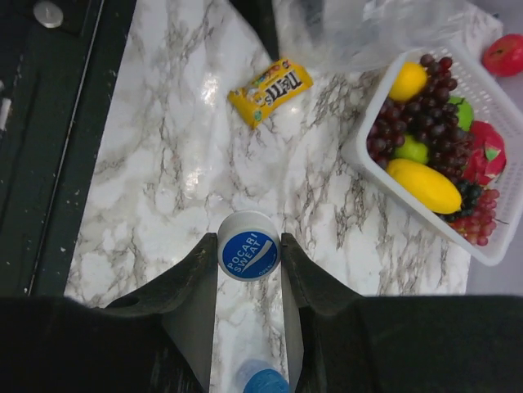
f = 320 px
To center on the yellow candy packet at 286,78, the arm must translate right.
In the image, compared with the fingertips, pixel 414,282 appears lower.
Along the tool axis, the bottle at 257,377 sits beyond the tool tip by 10 millimeters.
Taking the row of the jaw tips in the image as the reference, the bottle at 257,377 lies below it.
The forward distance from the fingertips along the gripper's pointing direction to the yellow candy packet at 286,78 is 359 millimeters.
